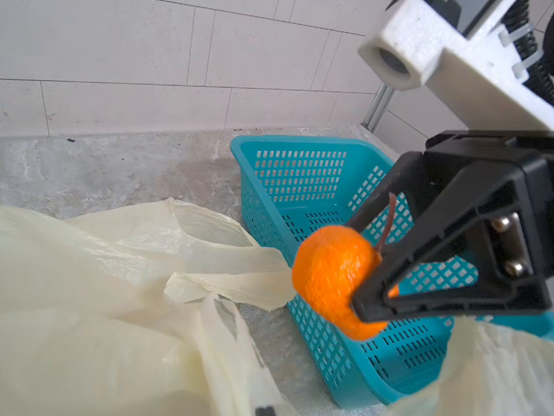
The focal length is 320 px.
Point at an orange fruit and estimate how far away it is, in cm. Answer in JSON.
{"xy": [326, 279], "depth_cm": 15.5}
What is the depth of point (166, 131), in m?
0.647
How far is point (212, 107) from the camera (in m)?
0.667
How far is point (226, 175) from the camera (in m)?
0.575
